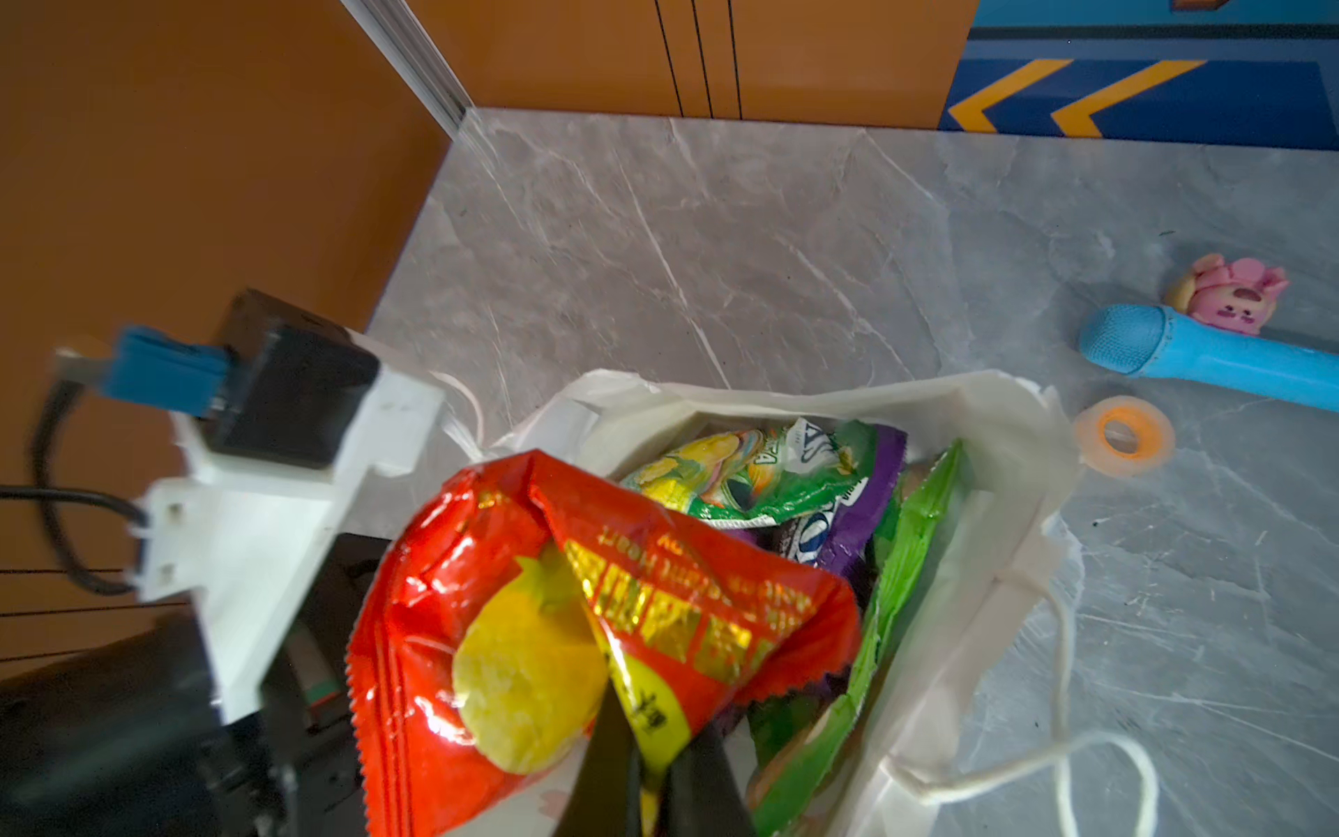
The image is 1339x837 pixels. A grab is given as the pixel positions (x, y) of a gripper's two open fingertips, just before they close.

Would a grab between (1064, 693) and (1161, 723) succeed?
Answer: No

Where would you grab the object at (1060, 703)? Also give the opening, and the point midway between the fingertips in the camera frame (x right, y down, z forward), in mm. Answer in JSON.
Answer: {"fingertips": [[1030, 663], [1082, 686]], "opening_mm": 29, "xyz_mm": [268, 168, 312]}

